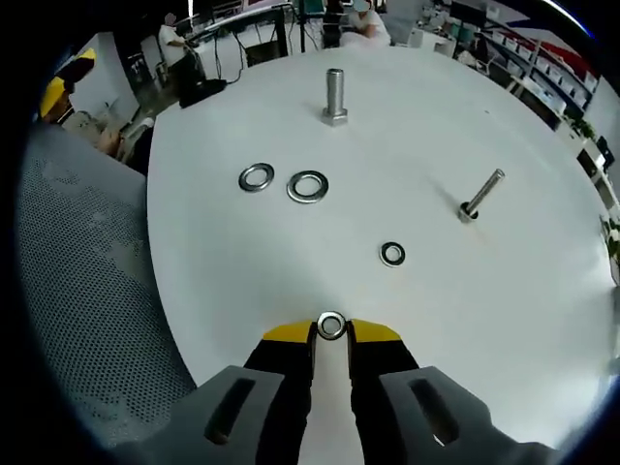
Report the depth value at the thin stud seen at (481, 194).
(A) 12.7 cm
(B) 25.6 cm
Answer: (A)
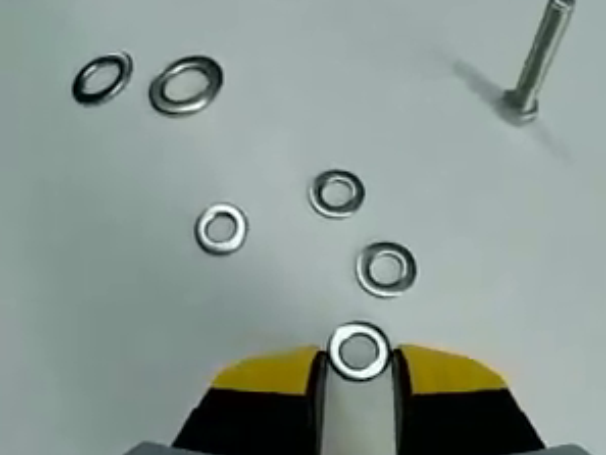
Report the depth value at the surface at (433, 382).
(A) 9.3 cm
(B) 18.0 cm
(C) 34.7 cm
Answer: (A)
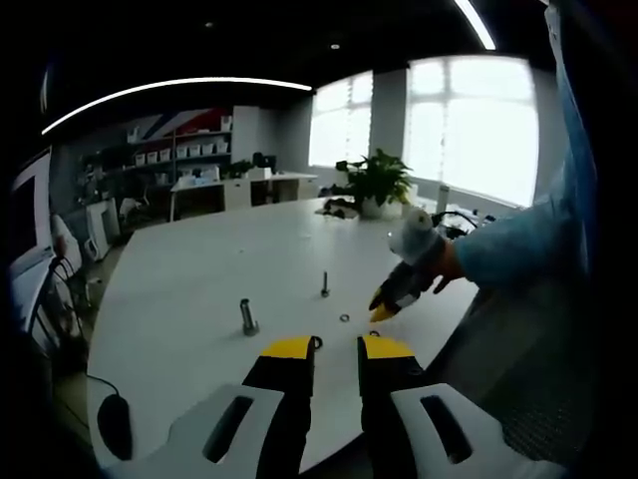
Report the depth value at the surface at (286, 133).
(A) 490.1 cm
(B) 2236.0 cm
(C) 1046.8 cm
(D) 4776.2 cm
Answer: (A)
